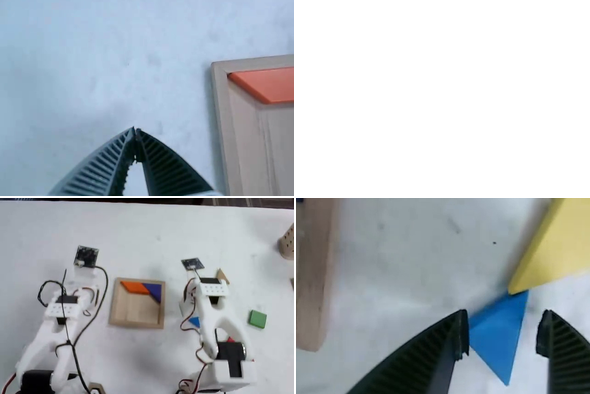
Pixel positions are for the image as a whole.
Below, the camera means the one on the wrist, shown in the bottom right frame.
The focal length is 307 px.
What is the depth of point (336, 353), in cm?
13.6
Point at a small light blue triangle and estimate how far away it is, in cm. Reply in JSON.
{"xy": [497, 333], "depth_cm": 11.9}
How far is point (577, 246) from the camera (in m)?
0.103
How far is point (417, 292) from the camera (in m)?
0.121
